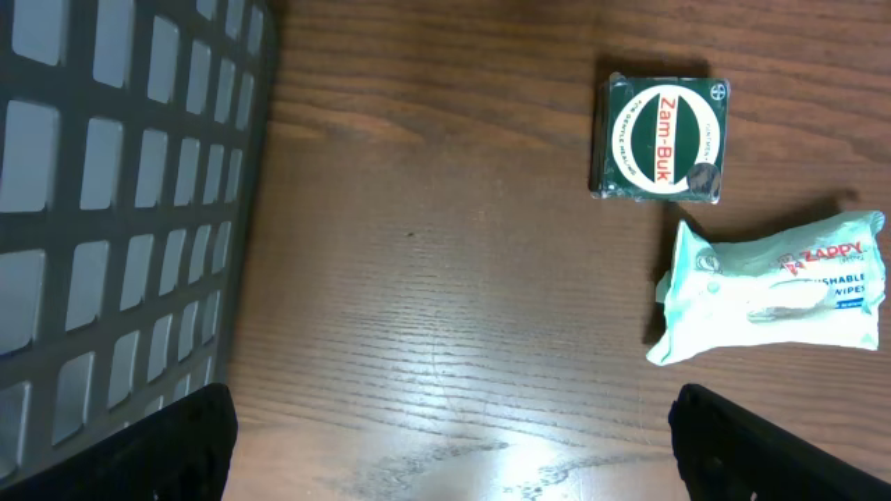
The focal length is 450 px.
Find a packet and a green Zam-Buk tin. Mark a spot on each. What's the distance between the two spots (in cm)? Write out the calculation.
Packet: pixel (784, 287), depth ~ 22.5 cm
Green Zam-Buk tin: pixel (660, 116), depth ~ 23.2 cm
Offset across the image ~ 10.6 cm
Depth offset = 23.2 - 22.5 = 0.7 cm
Straight-line distance = sqrt(offset across the image**2 + depth offset**2) = sqrt(10.6**2 + 0.7**2) = 10.6 cm
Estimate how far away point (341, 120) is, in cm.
26.6
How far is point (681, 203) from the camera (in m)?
0.26
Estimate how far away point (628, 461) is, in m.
0.28
